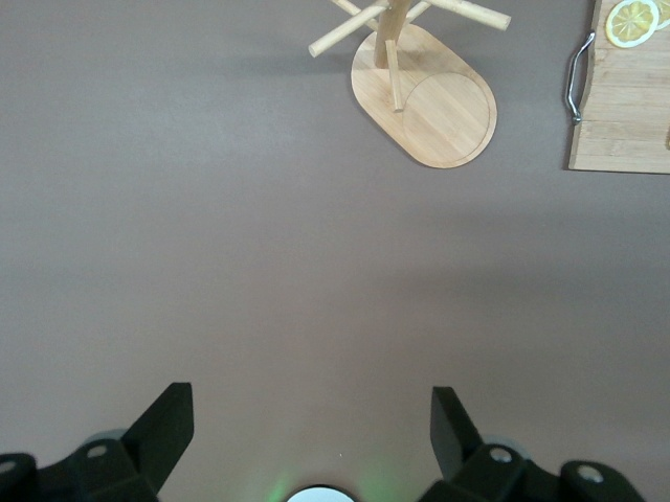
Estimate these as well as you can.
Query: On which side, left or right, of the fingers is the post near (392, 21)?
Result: right
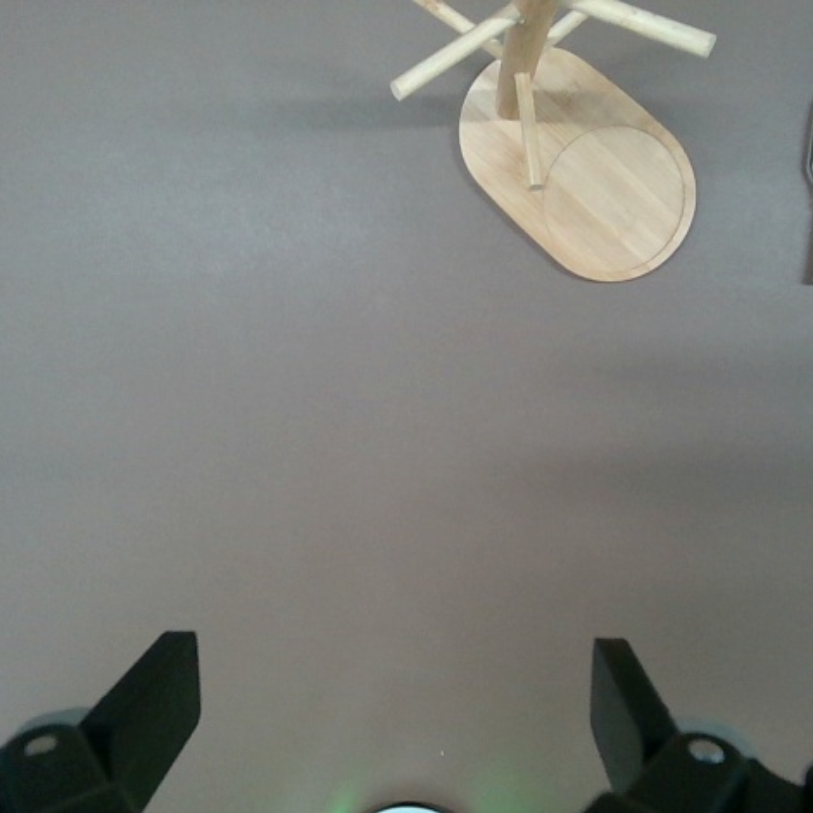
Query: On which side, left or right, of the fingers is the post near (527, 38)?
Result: right
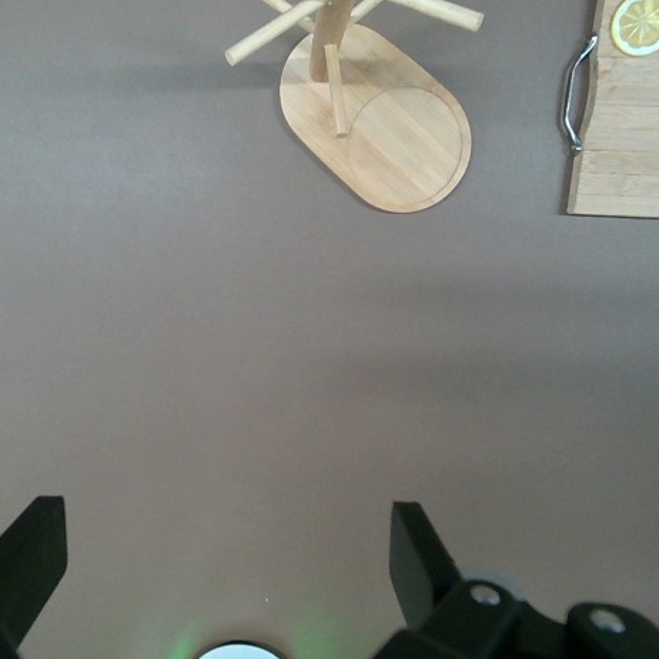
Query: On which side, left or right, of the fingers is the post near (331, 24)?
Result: right
